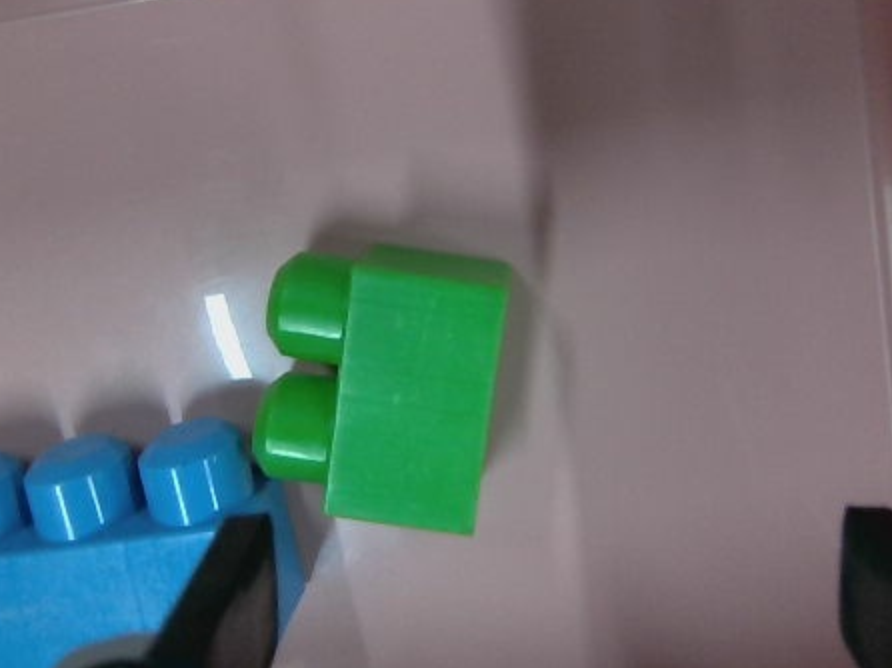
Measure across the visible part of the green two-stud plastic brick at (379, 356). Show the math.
True span ≈ 6.5 cm
Edge pixels: (357, 516), (395, 249)
Apparent span = sqrt((395 - 357)^2 + (516 - 249)^2) = 270 px
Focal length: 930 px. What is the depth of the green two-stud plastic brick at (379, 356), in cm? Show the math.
Depth = focal length * true span / apparent span = 930 * 6.5 / 270 = 22.4 cm
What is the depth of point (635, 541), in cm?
25.6
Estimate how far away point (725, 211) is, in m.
0.240
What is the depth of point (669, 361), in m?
0.248
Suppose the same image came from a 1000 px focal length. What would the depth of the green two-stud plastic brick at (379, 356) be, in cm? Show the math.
Depth = focal length * true span / apparent span = 1000 * 6.5 / 270 = 24.1 cm
